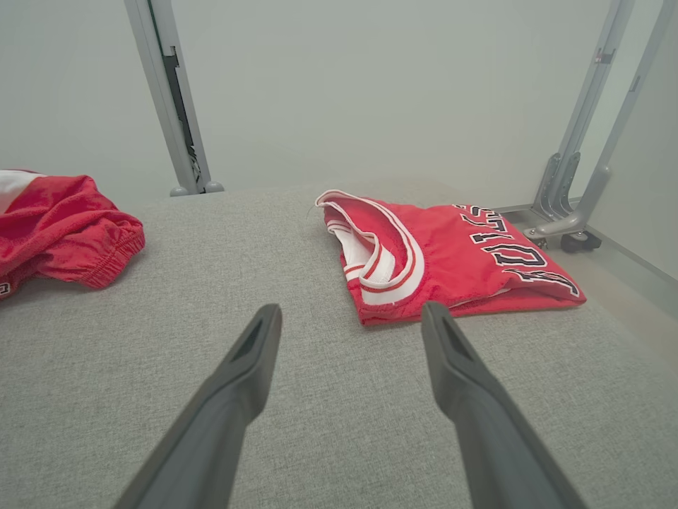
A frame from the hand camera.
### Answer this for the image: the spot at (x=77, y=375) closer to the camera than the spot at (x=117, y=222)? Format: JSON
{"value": true}

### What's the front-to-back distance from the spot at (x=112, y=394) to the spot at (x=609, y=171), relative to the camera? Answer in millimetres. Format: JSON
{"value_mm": 655}

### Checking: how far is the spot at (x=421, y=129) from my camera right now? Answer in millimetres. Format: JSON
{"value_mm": 867}

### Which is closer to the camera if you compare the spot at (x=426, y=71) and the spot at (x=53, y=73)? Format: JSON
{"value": "spot at (x=53, y=73)"}

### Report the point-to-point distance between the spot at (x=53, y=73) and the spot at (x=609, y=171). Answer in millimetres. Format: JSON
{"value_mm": 1201}

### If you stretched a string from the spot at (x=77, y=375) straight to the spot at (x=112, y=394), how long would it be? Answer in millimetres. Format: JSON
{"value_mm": 31}

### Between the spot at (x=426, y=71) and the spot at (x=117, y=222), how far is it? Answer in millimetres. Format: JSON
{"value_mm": 728}

